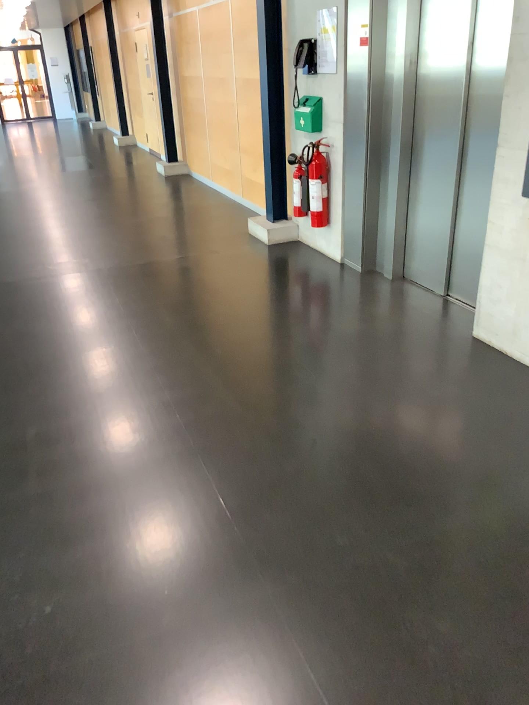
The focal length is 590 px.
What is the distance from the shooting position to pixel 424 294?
4.07 m

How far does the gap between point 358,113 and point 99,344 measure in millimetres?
2330

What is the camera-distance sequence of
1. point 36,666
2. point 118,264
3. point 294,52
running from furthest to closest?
point 118,264
point 294,52
point 36,666

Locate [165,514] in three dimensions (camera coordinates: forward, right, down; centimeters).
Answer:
(217, -36, 63)

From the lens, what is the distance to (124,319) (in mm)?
3877

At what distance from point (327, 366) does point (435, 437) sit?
2.64 feet

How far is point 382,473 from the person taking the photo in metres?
2.33

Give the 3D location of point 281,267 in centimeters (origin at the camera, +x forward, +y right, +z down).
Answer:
(468, 14, -62)

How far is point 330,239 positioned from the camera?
15.4ft

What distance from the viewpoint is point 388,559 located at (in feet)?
6.35

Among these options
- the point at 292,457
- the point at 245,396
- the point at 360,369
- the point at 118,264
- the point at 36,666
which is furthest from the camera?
the point at 118,264

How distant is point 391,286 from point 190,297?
1450 millimetres

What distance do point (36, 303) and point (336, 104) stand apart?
104 inches

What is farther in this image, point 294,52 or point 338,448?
point 294,52

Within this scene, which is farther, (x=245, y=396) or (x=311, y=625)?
(x=245, y=396)

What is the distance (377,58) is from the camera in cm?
388

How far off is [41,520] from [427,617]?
1.39 m

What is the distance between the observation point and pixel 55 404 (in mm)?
2930

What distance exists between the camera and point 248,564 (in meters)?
1.94

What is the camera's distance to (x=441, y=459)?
239 centimetres

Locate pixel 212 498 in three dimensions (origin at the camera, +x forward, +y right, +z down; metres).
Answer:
(2.25, -0.20, 0.59)

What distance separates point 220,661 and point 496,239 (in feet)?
7.95

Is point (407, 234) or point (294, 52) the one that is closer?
point (407, 234)
